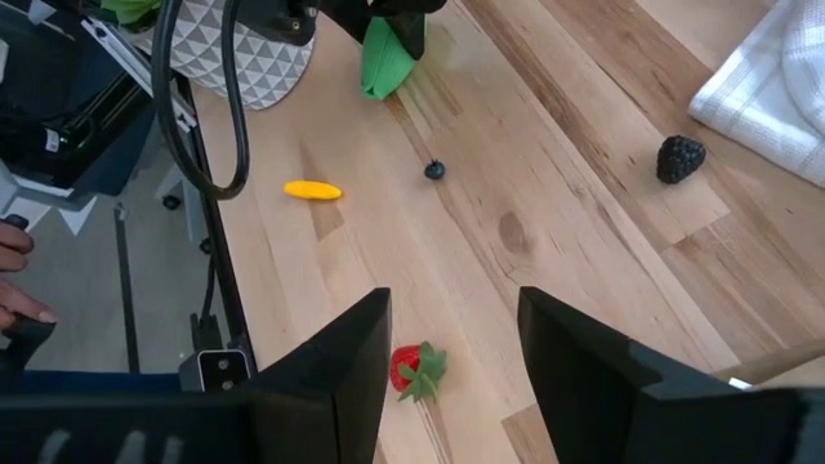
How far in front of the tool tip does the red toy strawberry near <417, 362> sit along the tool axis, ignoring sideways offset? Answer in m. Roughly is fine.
0.13 metres.
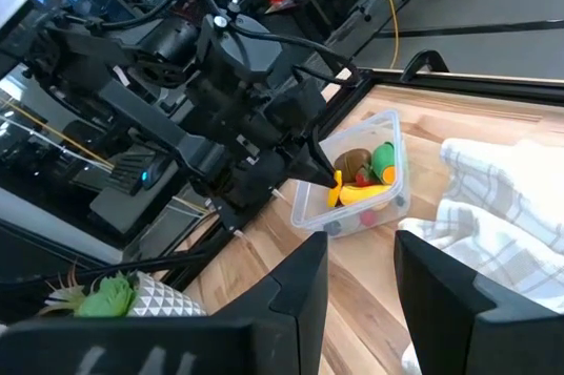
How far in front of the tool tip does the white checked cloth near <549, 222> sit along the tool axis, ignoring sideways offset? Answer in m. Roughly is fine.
0.17 metres.
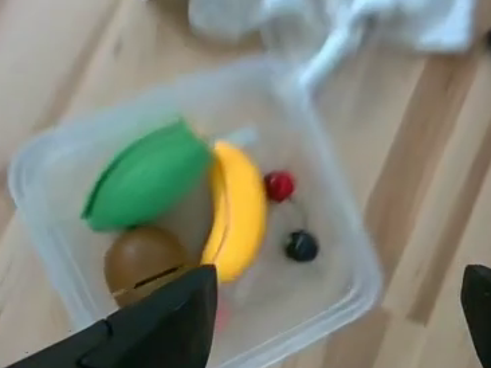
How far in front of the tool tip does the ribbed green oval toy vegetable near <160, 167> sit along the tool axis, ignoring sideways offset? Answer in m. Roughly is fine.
0.15 metres.
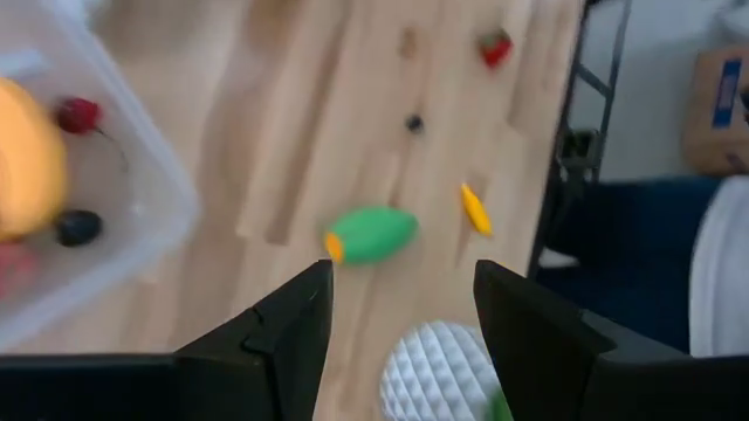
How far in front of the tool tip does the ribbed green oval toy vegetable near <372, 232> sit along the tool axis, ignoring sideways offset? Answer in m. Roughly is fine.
0.22 metres.
